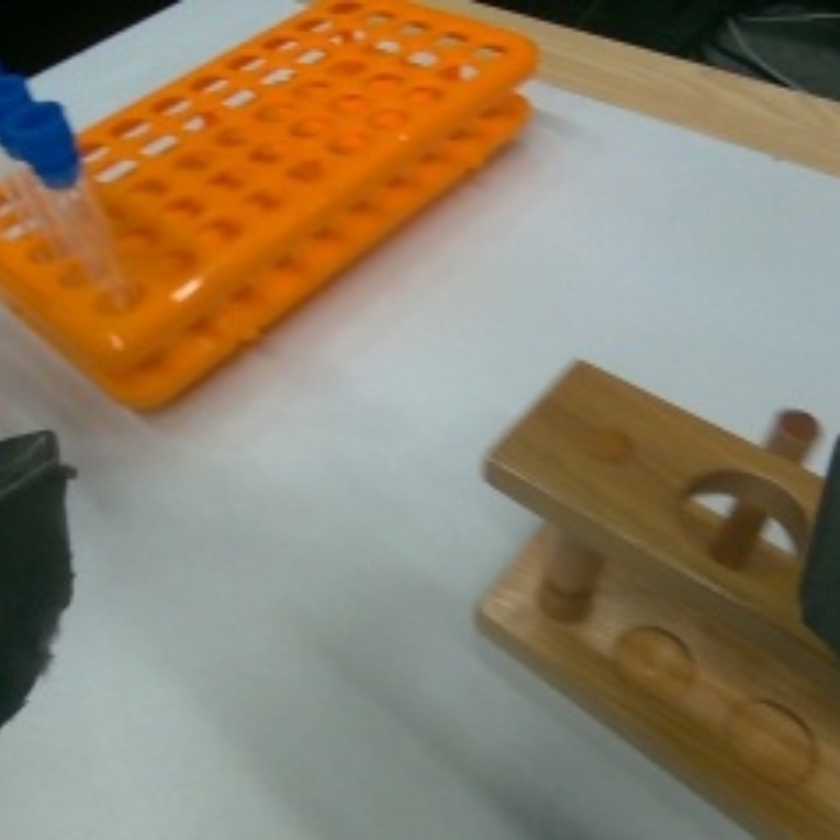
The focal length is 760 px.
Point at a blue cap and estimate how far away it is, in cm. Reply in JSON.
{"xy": [33, 131], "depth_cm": 19.9}
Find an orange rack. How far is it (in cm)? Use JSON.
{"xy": [281, 155], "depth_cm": 30.8}
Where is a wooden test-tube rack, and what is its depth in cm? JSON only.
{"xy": [617, 491], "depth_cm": 14.4}
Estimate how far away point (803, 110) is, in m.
0.399
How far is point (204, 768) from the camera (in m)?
0.204
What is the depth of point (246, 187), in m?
0.290
